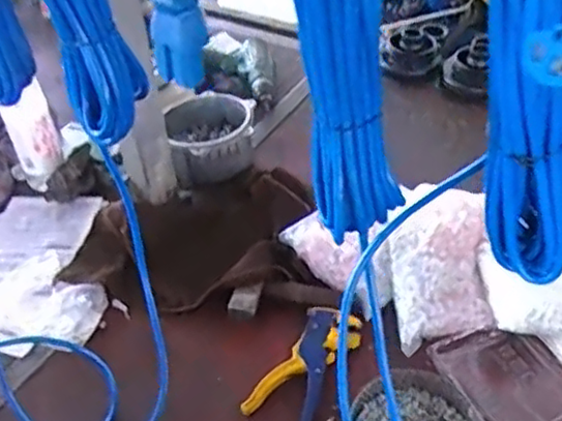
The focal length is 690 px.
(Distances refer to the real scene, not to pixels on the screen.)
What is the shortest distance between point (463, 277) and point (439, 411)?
17.6 centimetres

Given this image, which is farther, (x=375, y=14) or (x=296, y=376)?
(x=296, y=376)

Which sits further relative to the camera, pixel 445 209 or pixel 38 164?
pixel 38 164

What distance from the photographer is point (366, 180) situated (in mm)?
473

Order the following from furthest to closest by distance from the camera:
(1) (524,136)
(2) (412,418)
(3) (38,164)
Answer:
1. (3) (38,164)
2. (2) (412,418)
3. (1) (524,136)

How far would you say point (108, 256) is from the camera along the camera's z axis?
964 mm

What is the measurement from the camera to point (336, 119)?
1.454ft

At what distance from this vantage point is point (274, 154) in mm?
1157

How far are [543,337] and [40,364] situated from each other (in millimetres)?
602

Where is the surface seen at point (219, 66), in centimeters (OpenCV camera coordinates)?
(-11.0, -26.1, 127.3)

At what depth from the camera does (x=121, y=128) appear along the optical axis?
1.968 feet

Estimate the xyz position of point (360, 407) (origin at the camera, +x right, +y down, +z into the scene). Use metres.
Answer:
(0.090, 0.222, 0.765)

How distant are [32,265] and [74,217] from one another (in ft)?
0.31

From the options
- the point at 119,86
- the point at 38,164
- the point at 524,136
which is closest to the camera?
the point at 524,136

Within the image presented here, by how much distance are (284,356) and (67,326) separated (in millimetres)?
269

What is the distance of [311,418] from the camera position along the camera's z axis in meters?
0.76

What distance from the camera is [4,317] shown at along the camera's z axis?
0.87 meters

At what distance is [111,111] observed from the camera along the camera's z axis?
0.58 metres

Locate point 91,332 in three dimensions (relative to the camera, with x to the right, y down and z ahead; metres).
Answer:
(-0.236, 0.153, 0.870)

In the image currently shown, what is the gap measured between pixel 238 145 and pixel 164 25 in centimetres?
78.2

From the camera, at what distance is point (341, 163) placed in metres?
0.46

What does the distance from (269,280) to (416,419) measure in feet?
0.84
